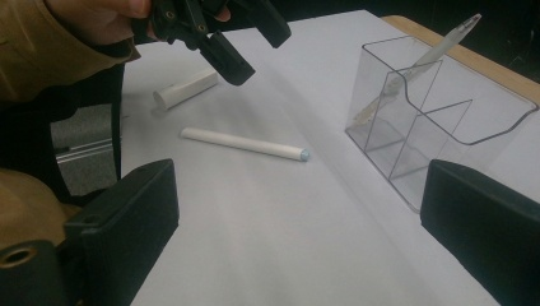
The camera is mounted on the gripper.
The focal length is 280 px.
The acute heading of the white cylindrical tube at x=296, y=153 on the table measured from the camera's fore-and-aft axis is 74 deg.
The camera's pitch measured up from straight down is 45 deg.
